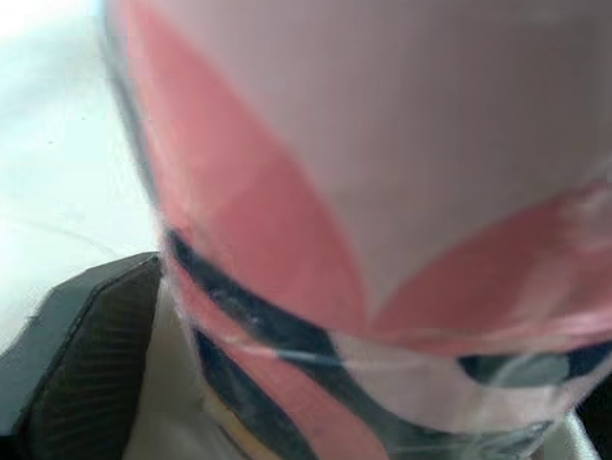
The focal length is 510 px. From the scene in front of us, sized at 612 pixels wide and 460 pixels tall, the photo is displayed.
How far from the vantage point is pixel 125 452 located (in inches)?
3.00

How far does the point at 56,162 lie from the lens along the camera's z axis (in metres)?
0.125

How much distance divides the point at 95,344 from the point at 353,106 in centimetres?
4.7

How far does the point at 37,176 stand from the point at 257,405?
8.6 cm

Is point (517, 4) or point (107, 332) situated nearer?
point (517, 4)

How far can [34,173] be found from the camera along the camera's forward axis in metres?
0.122

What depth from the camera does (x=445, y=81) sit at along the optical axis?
0.055 meters

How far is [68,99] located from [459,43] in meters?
0.121

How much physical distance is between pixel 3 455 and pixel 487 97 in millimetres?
66

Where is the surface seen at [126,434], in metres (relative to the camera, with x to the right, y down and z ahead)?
(-0.026, 0.029, 0.073)

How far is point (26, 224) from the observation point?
11.2 cm

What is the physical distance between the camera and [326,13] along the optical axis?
58mm

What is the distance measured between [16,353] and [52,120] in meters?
0.089

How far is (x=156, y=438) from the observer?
81mm

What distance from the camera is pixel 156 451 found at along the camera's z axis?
8.0cm

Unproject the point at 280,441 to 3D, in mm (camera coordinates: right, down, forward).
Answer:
(-3, 28, 67)

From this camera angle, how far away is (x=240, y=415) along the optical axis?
0.072 meters

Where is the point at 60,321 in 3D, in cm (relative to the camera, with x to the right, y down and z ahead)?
(-3.2, 1.2, 6.8)

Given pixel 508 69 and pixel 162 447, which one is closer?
pixel 508 69

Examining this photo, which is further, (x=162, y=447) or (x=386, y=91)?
(x=162, y=447)
